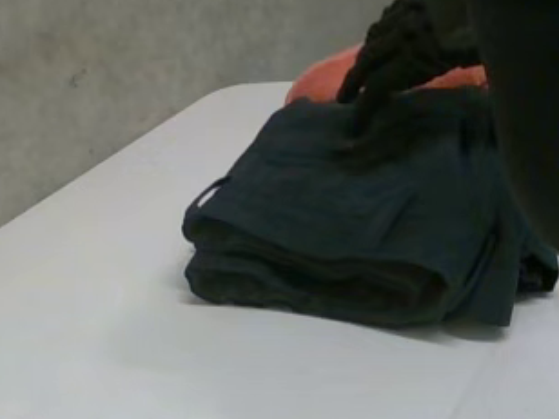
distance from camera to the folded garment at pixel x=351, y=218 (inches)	17.8
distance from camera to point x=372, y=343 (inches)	16.8
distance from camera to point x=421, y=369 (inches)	15.7
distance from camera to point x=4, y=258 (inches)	26.4
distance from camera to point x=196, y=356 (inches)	17.8
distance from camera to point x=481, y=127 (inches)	18.6
